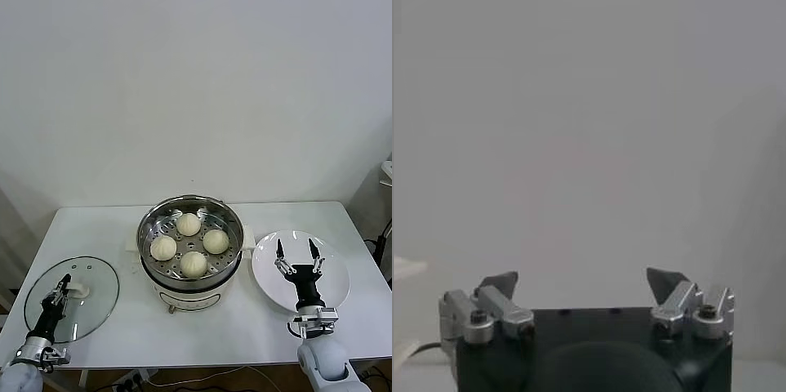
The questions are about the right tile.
Q: What distance is the spot at (614, 152) from the camera at (centimeters)? Digits only.
A: 60.5
Q: Could you estimate how far the spot at (749, 213) is from the camera (centimeters)? Digits only.
A: 63.1
Q: Please tell me the depth of the spot at (504, 36) as seen from the camera. Give it in centimeters. Digits only.
A: 59.1
Q: How far off is the spot at (749, 213) from the spot at (703, 145) (centimeters)? Digits only.
A: 14.5
Q: Give the 3D distance separating the spot at (573, 68) and the spot at (504, 36). Give it in centimeters. Digits only.
A: 12.8
